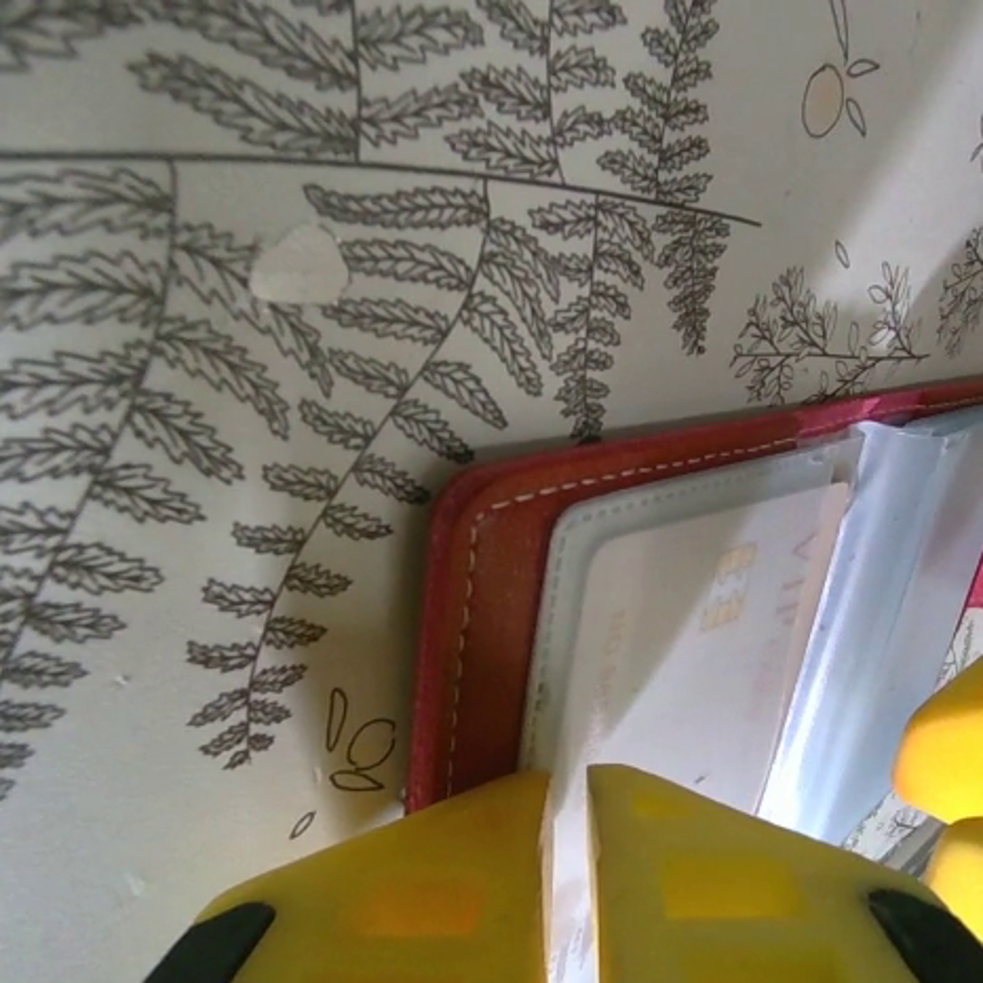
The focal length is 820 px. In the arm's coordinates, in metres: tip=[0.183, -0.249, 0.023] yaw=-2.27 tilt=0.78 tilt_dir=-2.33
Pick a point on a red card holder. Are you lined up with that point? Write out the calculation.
Red card holder: pixel (494, 515)
Going straight down, the gripper lands at: (509, 760)
Error right in the image ~ -0.005 m
Error up in the image ~ 0.039 m
Image right, in the arm's axes = (cos(yaw), sin(yaw)) = (cos(-2.27), sin(-2.27)) = (-0.644, -0.765)
Image up, in the arm's axes = (-sin(yaw), cos(yaw)) = (0.765, -0.644)
Move = error right * image right + error up * image up = -0.005 * (-0.644, -0.765) + 0.039 * (0.765, -0.644) = (0.033, -0.021) m
Goal = tip + move = (0.183, -0.249) + (0.033, -0.021) = (0.216, -0.270) m
Length of the move = sqrt(0.033**2 + (-0.021)**2) = 0.039 m
Lined up (within 0.02 m)? 0.039 >= 0.02, so no
